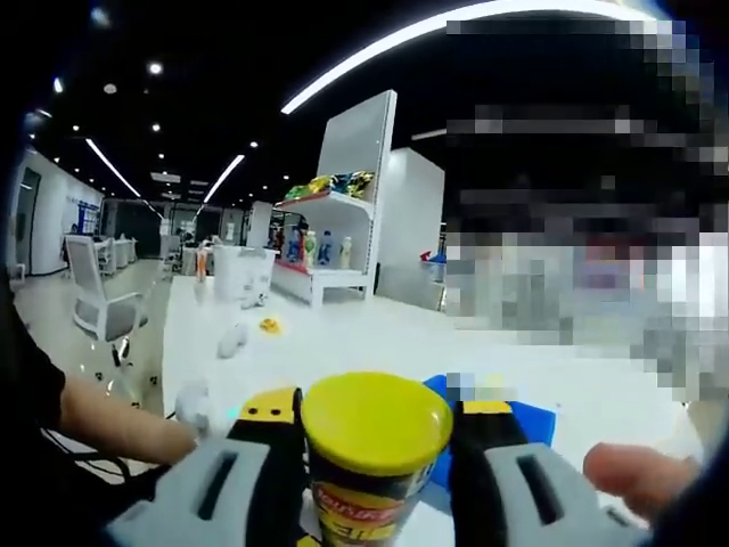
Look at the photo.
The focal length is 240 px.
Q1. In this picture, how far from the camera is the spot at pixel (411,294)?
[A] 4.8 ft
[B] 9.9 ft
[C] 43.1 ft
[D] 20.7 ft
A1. B

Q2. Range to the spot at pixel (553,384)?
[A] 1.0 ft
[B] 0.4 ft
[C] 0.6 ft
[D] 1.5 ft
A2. D

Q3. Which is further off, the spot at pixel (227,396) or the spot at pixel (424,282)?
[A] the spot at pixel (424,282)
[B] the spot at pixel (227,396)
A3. A

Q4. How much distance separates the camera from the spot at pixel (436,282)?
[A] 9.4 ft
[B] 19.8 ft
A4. A

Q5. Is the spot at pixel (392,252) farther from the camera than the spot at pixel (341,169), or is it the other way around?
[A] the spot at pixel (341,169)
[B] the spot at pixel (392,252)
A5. B

